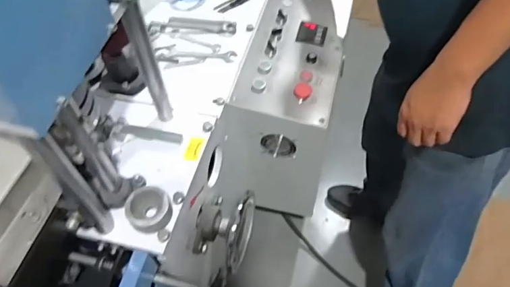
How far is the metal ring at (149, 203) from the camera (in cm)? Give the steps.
Opposite edges: (124, 209), (172, 209)
True size parallel to the image plane: about 8.6 cm
Apparent size = 172 - 124 = 48 px
Focal length: about 420 px
Depth = focal length * true size / apparent size = 420 * 8.6 / 48 = 75.2 cm
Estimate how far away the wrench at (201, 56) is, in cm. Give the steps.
Opposite edges: (156, 56), (235, 56)
True size parallel to the image plane: about 19.3 cm
Apparent size = 235 - 156 = 79 px
Depth = focal length * true size / apparent size = 420 * 19.3 / 79 = 102.6 cm
